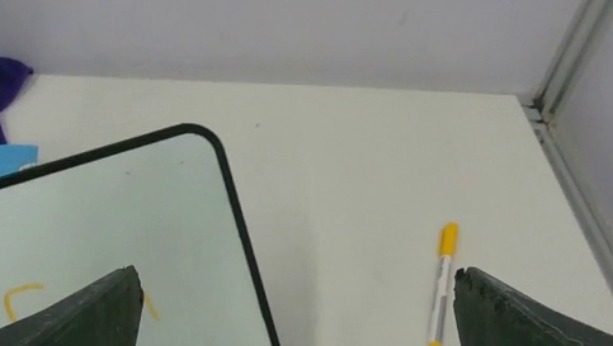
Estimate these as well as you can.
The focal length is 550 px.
Which is further into the scene, the point at (27, 235) or the point at (14, 58)? Answer: the point at (14, 58)
what depth is the point at (463, 237) at
I need it in centimeters. Answer: approximately 52.7 cm
depth from camera for the point at (305, 147)
I need it in centimeters. Answer: approximately 60.1 cm
